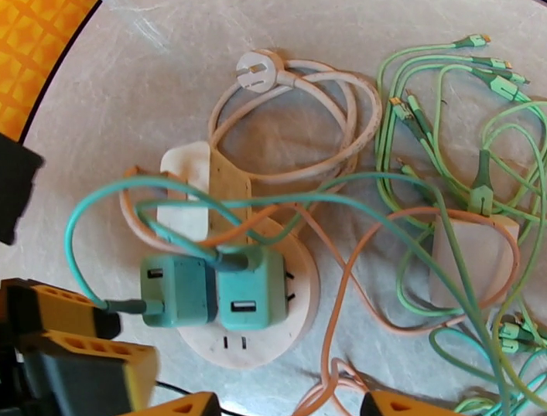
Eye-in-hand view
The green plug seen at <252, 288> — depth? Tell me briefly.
The depth is 0.147m.
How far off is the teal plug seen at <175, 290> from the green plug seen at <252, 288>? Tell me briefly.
About 0.044m.
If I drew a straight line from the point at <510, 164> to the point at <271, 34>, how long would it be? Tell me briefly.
My estimate is 0.234m.
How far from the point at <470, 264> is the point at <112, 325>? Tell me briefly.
approx 0.218m
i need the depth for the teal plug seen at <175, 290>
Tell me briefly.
Close to 0.161m.
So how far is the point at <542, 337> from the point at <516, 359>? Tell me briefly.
I'd say 0.025m.
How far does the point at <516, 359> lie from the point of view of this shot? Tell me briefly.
Maybe 0.154m.
